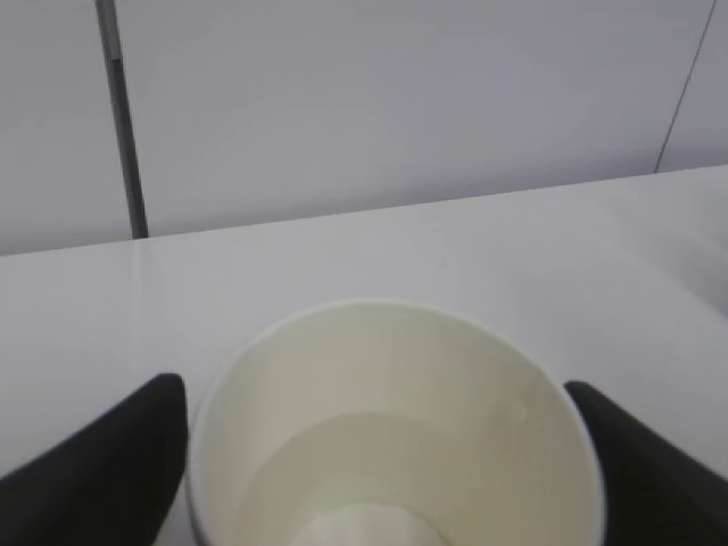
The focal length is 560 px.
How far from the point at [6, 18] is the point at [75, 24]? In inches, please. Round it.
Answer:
1 inch
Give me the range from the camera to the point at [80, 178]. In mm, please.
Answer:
288 millimeters
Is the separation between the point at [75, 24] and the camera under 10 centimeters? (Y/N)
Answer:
N
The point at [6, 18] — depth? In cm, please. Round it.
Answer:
24 centimeters
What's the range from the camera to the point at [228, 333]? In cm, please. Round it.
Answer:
24 centimeters
